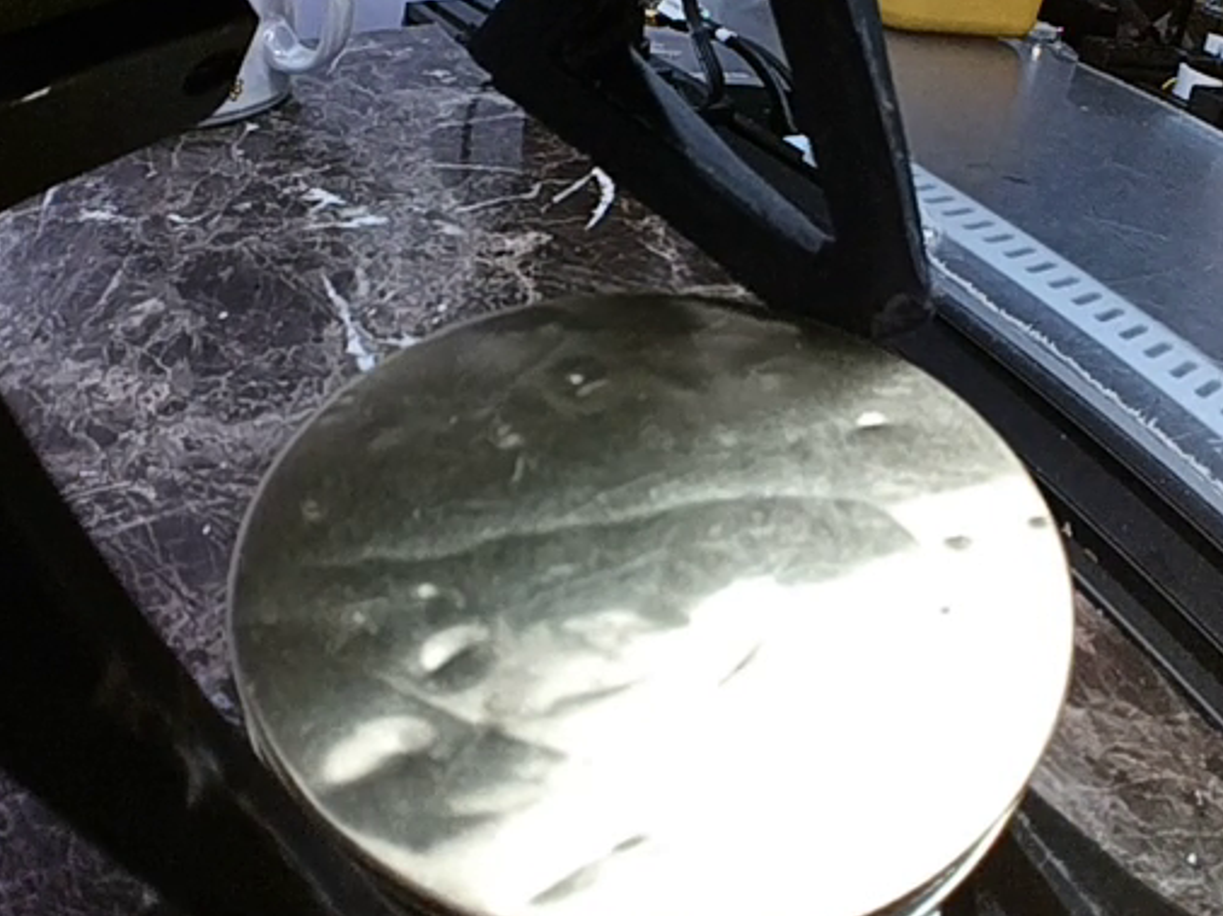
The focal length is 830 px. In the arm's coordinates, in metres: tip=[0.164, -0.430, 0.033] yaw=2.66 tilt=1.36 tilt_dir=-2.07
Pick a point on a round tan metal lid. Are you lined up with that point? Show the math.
Round tan metal lid: pixel (653, 612)
Where the gripper would land, going straight down: (651, 813)
Offset right in the image ~ -0.004 m
Offset up in the image ~ 0.000 m
Image right, in the arm's axes = (cos(yaw), sin(yaw)) = (cos(2.66), sin(2.66)) = (-0.886, 0.463)
Image up, in the arm's axes = (-sin(yaw), cos(yaw)) = (-0.463, -0.886)
Move = offset right * image right + offset up * image up = -0.004 * (-0.886, 0.463) + 0.000 * (-0.463, -0.886) = (0.004, -0.002) m
Goal = tip + move = (0.164, -0.430) + (0.004, -0.002) = (0.168, -0.432) m
Length of the move = sqrt(0.004**2 + (-0.002)**2) = 0.004 m
Lined up (within 0.02 m)? 0.004 < 0.02, so yes
